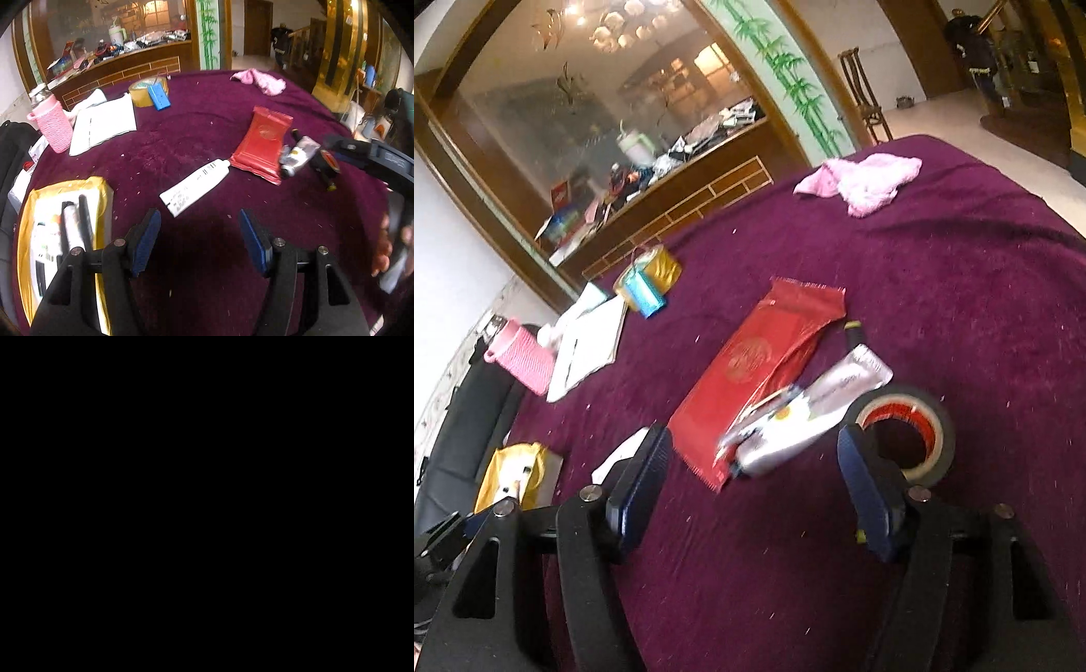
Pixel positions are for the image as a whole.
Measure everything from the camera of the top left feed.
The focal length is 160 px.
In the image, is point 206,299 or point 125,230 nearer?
point 206,299

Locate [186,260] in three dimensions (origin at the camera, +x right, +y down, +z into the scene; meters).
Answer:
(-0.015, 0.104, 0.161)

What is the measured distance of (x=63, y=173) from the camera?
0.25m

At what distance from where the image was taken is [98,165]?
25.8cm

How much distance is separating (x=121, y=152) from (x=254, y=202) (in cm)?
24.5

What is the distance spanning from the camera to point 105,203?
17.9 centimetres

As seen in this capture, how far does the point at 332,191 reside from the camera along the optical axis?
196 mm

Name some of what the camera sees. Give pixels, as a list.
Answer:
- yellow-rimmed white tray [26,233]

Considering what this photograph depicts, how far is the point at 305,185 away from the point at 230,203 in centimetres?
12.8

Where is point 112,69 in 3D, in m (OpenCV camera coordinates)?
(-0.588, -0.684, 0.809)

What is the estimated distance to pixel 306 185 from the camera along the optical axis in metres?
0.21

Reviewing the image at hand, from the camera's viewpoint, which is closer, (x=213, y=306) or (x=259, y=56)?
(x=213, y=306)

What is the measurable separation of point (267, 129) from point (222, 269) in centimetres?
23.2

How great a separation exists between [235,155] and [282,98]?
30.4cm

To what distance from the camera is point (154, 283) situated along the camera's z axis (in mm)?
143

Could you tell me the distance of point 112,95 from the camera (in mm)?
431

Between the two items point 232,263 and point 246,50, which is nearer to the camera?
point 232,263

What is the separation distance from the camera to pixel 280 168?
0.717 ft
